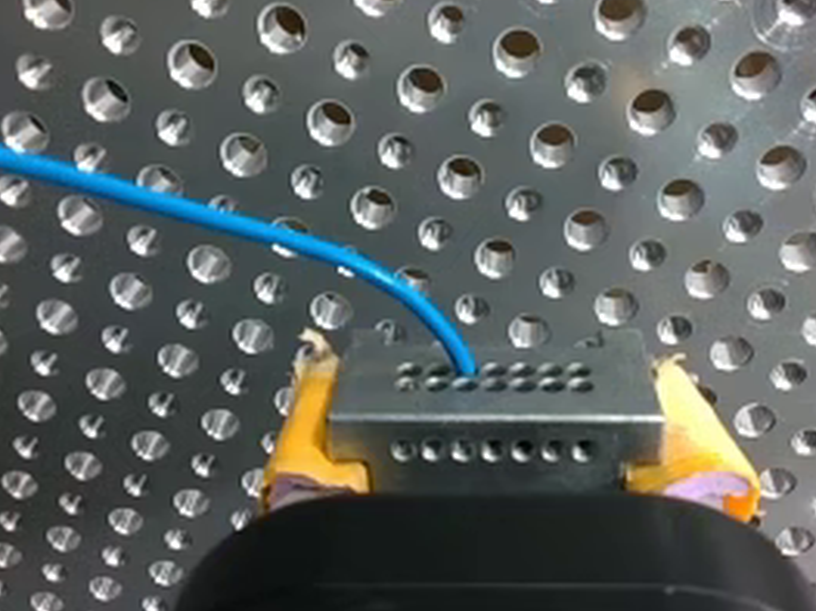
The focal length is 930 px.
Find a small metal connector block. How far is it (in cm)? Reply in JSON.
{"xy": [535, 426], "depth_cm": 11.0}
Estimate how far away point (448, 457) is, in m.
0.11
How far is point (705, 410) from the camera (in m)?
0.12
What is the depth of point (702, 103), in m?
0.18
